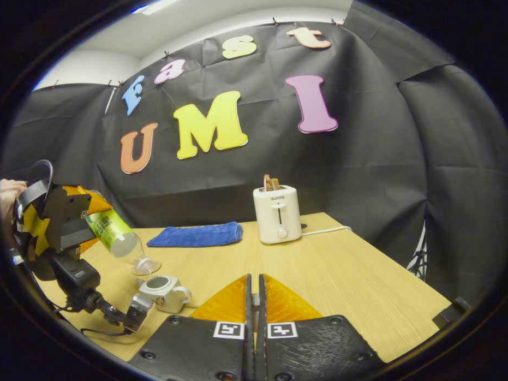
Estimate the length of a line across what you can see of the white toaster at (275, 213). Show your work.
Physical span ~ 12.0 cm
Opposite edges: (256, 217), (299, 210)
Apparent span = sqrt((299 - 256)**2 + (217 - 210)**2) = 44 px
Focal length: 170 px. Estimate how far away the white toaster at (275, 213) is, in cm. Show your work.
Depth = focal length * physical span / apparent span = 170 * 12.0 / 44 = 46.4 cm
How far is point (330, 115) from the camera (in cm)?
55.8
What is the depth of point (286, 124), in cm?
61.7
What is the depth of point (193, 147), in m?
0.732
